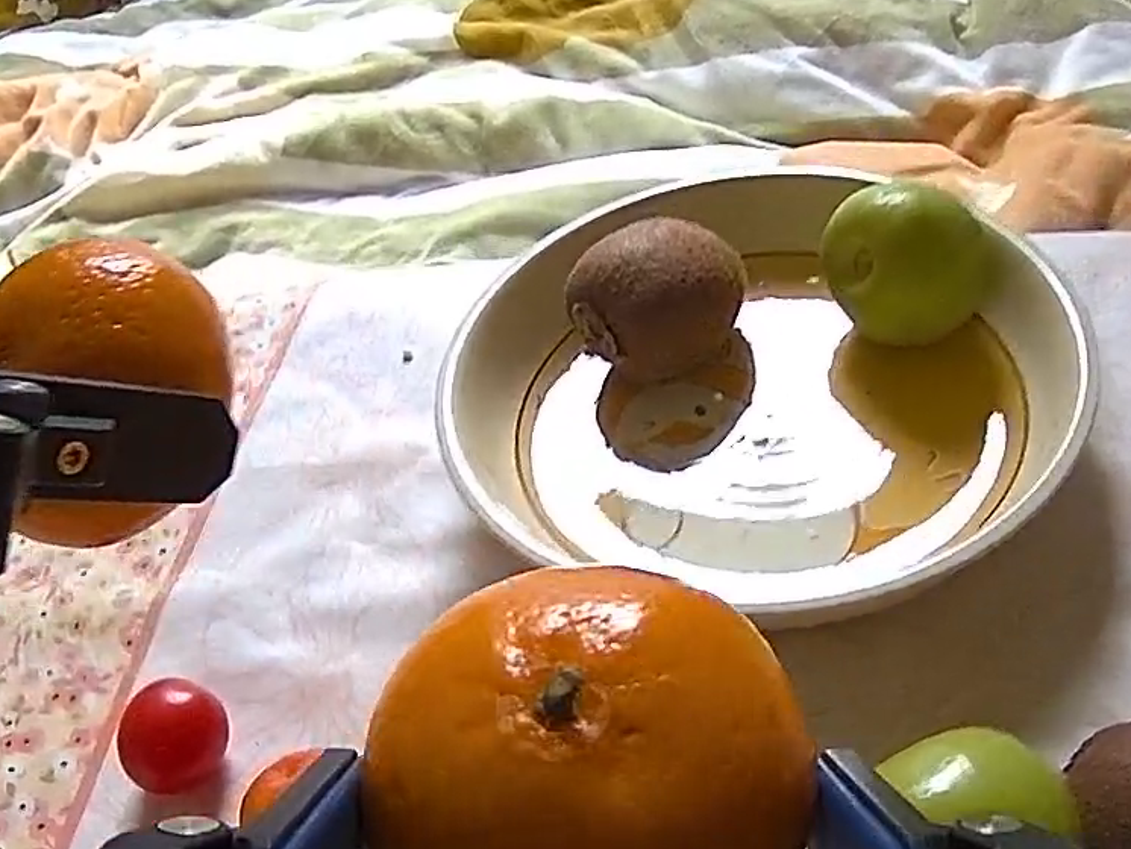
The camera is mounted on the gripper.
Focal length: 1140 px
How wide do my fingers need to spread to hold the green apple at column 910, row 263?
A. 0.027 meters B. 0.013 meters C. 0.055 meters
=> C. 0.055 meters
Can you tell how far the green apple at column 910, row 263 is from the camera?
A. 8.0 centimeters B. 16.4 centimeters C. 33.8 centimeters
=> C. 33.8 centimeters
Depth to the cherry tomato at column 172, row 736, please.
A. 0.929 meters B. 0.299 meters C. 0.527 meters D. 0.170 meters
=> B. 0.299 meters
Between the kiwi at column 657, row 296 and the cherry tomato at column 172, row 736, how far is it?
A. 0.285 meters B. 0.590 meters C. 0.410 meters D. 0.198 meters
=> D. 0.198 meters
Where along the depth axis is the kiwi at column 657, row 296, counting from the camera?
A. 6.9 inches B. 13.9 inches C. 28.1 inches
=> B. 13.9 inches
